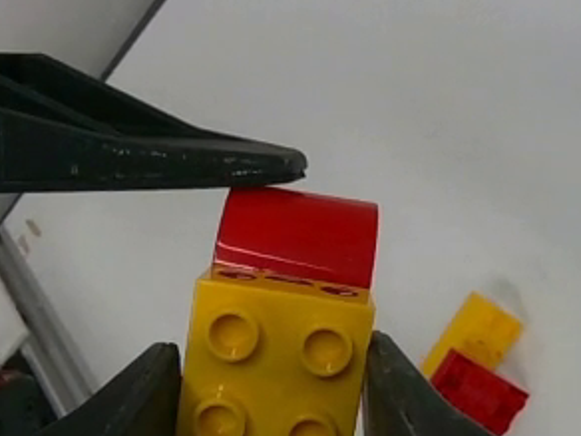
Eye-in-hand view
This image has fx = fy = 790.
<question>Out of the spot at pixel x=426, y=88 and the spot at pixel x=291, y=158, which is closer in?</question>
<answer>The spot at pixel x=291, y=158.</answer>
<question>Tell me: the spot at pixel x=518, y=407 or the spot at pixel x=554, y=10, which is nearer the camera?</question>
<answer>The spot at pixel x=518, y=407.</answer>
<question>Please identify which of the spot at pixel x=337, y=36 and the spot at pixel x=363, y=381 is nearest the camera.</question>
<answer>The spot at pixel x=363, y=381.</answer>
